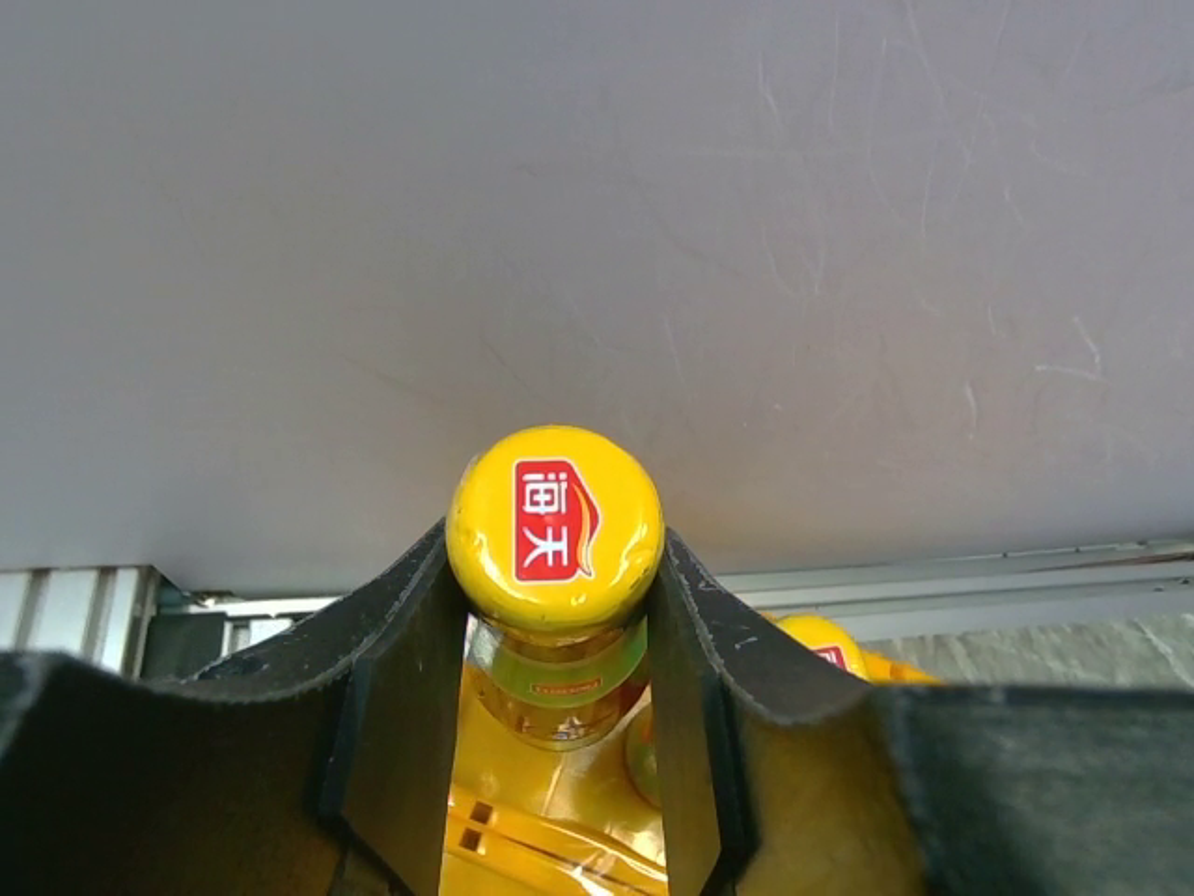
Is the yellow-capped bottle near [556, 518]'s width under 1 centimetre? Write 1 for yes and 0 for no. 0
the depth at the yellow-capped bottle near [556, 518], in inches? Approx. 4.4 inches
